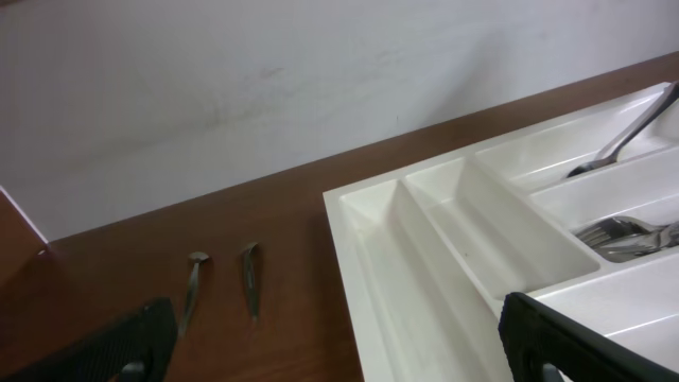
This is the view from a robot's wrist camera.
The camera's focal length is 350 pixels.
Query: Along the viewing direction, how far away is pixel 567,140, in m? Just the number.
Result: 0.405
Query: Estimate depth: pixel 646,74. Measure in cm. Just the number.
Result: 55.6
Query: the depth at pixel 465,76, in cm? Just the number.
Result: 58.7
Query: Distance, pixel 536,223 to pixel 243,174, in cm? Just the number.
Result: 48.2
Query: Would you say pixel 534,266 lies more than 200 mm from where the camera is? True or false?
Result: true
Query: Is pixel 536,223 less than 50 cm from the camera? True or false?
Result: true
